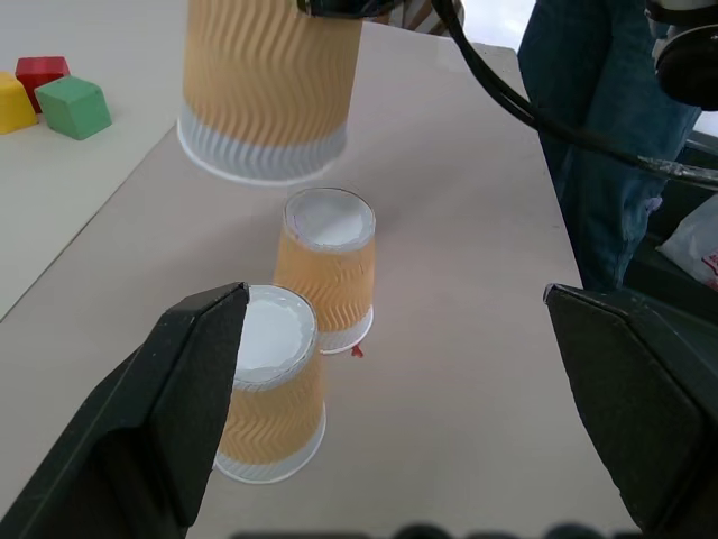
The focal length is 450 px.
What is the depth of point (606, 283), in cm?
99.0
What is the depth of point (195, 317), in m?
0.076
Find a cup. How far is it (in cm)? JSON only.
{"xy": [270, 70], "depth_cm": 15.4}
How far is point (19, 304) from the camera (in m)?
0.285
